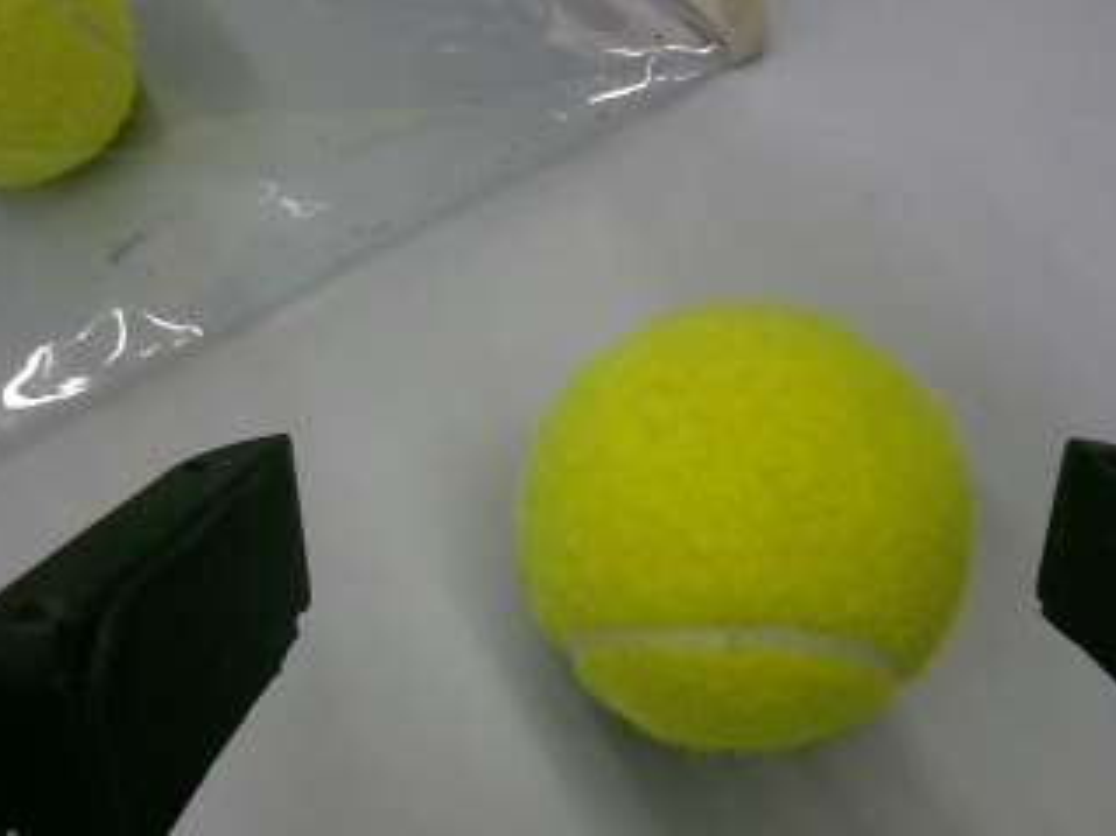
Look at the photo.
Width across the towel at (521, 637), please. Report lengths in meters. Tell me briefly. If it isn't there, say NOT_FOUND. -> NOT_FOUND
will need to grip the ball at (750, 512), how wide is it
Report lengths in meters. Tell me briefly. If it isn't there, say NOT_FOUND. -> The breadth of the ball at (750, 512) is about 0.061 m.
